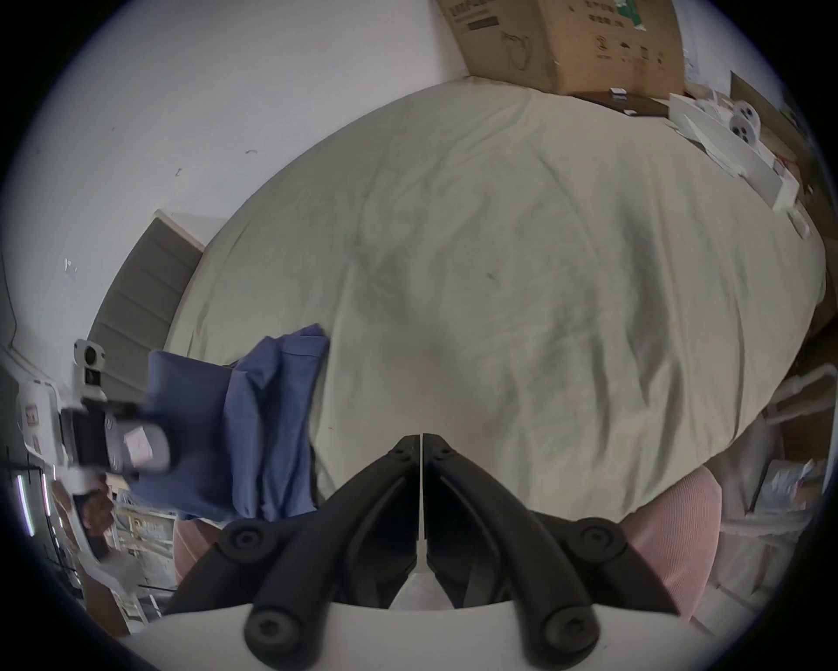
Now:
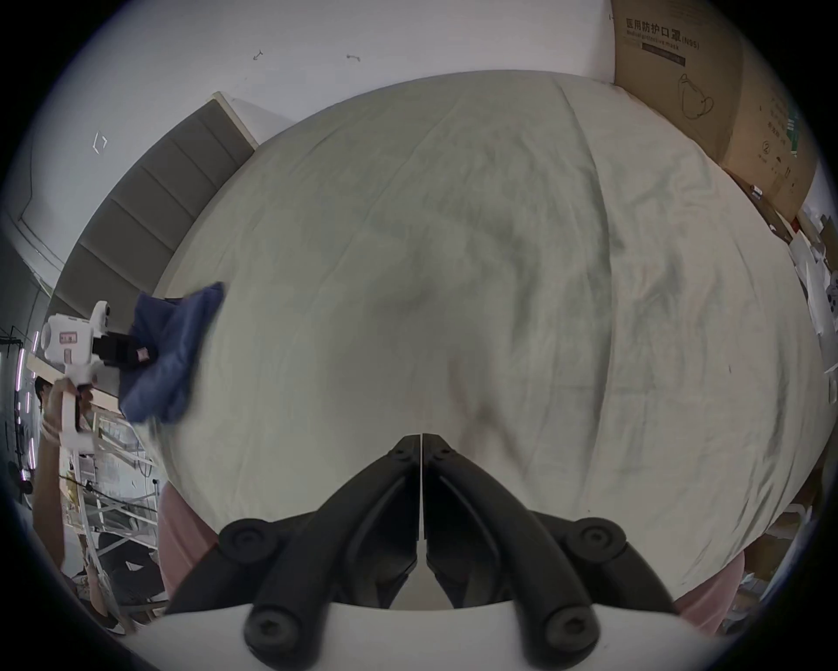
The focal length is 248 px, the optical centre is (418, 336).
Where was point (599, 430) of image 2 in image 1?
[329, 373]
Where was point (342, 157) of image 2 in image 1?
[243, 254]
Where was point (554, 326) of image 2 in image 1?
[309, 321]
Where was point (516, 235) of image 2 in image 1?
[303, 275]
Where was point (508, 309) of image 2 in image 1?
[290, 323]
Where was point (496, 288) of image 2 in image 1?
[288, 313]
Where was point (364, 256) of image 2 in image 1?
[244, 321]
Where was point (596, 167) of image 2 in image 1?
[375, 186]
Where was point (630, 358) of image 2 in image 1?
[351, 319]
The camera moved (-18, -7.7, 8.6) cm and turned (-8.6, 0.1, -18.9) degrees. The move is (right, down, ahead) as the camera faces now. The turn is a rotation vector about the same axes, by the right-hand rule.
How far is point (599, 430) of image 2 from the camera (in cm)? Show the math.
Match in image 1: (329, 373)
Lens distortion: too large to triangulate
Depth by eye ≈ 11.1 cm
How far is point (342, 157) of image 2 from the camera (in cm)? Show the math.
Match in image 1: (243, 254)
Lens distortion: too large to triangulate
Depth by eye ≈ 31.8 cm
